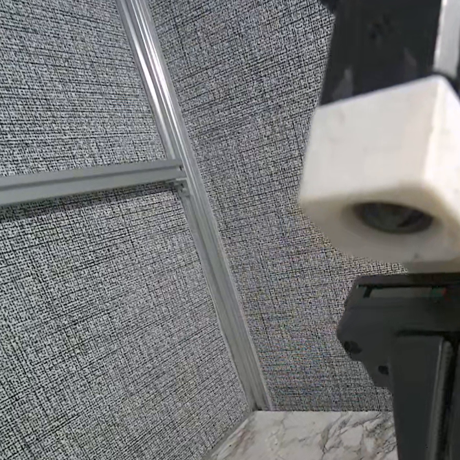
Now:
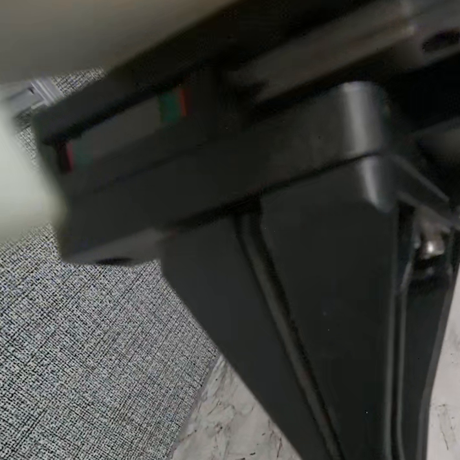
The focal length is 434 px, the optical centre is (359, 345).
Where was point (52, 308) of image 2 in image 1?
[123, 330]
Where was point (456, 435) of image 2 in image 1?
out of view
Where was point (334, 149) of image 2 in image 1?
moved
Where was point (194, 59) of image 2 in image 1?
moved
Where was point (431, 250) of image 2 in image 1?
moved
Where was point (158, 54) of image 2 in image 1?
moved
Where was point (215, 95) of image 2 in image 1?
moved
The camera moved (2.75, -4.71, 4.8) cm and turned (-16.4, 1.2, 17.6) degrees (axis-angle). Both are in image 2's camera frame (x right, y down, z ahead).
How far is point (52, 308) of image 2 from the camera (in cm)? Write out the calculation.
In image 1: (123, 330)
Lens distortion: small
With the camera's turn undone = (123, 330) rotated by (16.4, -1.2, -17.6) degrees = (92, 281)
Shift in x = 92 - 52 = 40 px
Pixels from centre = 92 - 359 = -267 px
Depth = (focal length * move right - pixels from centre * move ahead) / shift = (434 * 2.75 - (-267) * 4.8) / 40 = (1193.5 - (-1281.6)) / 40 = 2475.1 / 40 = 61.9 cm
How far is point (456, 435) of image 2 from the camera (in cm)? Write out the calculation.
In image 1: out of view, so can't triangulate
Depth: about 47.0 cm
